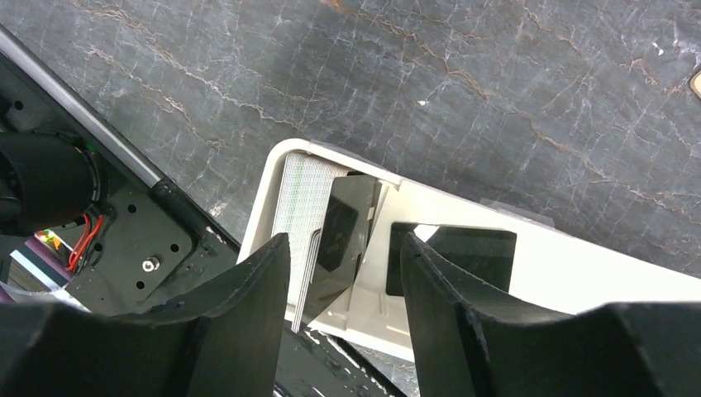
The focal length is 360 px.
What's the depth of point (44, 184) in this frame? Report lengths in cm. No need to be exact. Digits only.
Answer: 20
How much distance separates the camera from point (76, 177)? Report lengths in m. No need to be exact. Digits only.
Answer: 0.22
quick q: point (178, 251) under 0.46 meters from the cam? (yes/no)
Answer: yes
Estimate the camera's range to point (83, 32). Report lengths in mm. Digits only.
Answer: 240
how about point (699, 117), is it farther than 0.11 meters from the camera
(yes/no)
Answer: yes
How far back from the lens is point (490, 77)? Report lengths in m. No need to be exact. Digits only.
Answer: 0.23
